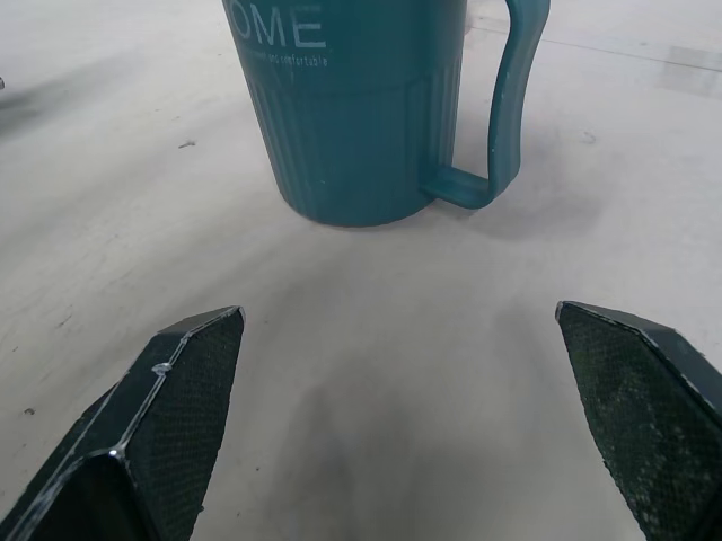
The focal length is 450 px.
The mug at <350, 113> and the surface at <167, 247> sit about 0.08 meters from each other.
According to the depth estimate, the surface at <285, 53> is 0.12 meters from the camera.
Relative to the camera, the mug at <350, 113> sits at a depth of 0.13 meters.
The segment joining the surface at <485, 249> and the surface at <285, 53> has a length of 0.08 meters.
